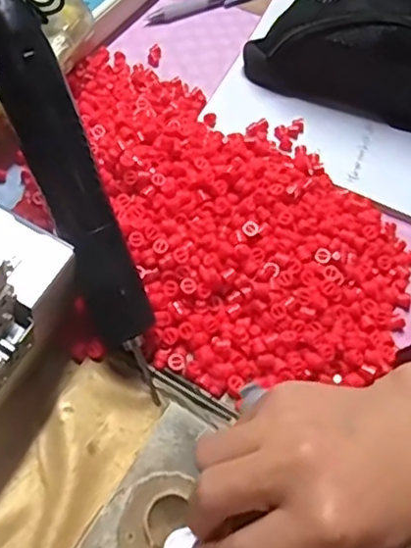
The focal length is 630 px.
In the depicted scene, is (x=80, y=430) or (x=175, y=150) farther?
(x=175, y=150)

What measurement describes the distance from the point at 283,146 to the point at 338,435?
27.5 cm

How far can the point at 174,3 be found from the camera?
1.887ft

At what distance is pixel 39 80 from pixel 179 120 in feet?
0.485

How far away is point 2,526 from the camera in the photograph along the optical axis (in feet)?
1.086

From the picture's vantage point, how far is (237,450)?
0.927 ft

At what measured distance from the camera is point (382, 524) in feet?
0.870

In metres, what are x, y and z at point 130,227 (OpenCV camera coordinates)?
(-0.047, -0.029, 0.394)

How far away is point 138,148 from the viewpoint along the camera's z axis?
428mm

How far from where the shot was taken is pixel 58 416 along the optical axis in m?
0.360

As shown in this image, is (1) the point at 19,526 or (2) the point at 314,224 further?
(2) the point at 314,224

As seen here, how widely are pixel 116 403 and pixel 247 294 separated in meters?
0.102

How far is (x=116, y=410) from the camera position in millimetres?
370

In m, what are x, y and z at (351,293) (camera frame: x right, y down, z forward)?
(0.090, 0.011, 0.415)

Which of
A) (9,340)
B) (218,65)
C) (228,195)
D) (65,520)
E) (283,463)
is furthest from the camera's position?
(218,65)

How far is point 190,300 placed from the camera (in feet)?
1.298

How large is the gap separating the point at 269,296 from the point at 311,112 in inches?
7.84

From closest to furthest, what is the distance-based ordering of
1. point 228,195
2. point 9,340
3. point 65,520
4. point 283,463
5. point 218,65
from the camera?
point 283,463 < point 9,340 < point 65,520 < point 228,195 < point 218,65

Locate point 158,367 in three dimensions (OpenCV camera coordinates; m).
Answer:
(-0.028, 0.053, 0.382)

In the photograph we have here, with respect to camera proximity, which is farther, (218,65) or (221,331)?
(218,65)

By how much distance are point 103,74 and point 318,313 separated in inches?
10.47

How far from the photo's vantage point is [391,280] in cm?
44.5

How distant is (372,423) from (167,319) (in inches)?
5.46
